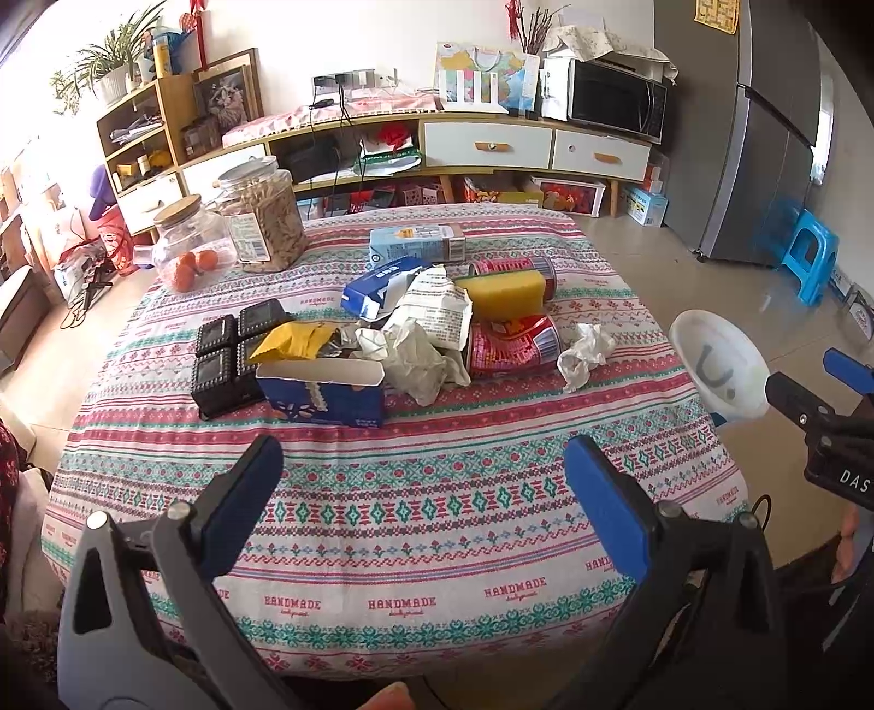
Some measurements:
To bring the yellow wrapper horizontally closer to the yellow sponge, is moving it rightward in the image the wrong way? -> no
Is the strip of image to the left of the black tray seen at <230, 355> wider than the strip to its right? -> no
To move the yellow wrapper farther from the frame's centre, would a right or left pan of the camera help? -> right
